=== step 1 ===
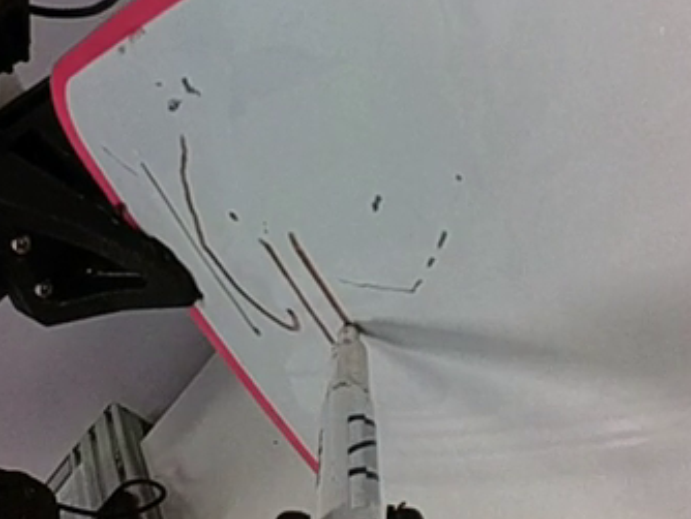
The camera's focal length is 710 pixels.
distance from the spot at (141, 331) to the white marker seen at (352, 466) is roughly 560 millimetres
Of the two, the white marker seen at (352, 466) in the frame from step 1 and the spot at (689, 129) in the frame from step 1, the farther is the white marker seen at (352, 466) in the frame from step 1.
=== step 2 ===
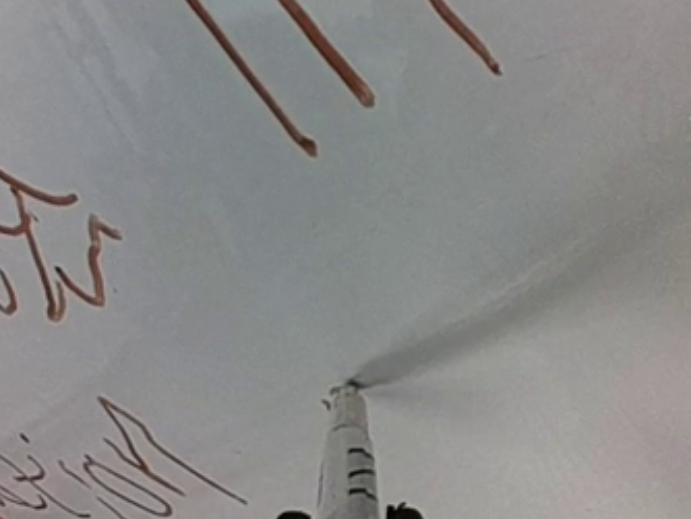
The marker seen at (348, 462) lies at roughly 121 millimetres from the camera.
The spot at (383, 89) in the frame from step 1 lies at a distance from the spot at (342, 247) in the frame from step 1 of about 45 millimetres.
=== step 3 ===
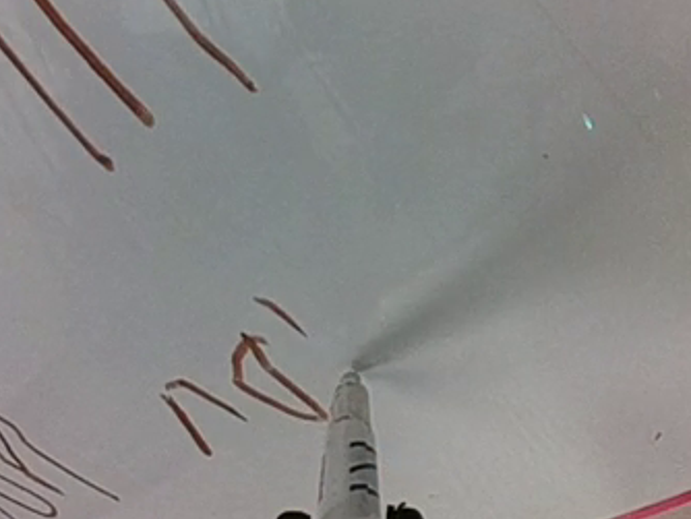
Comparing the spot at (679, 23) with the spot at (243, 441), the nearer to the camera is the spot at (679, 23).
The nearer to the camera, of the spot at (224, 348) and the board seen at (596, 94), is the board seen at (596, 94).
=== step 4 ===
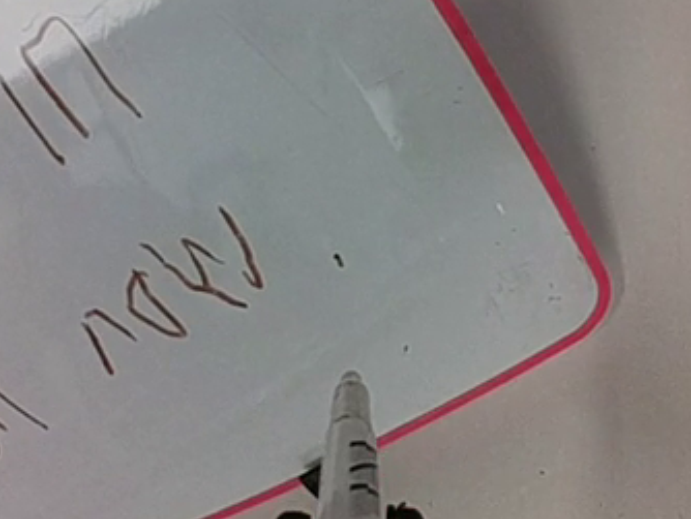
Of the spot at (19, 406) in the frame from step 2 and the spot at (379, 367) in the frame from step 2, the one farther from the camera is the spot at (19, 406) in the frame from step 2.
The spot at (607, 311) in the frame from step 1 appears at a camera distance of 112 millimetres.
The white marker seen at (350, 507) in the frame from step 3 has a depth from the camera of 102 millimetres.
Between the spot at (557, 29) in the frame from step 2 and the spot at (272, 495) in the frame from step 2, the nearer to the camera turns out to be the spot at (557, 29) in the frame from step 2.
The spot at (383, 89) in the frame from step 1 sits 110 millimetres from the camera.
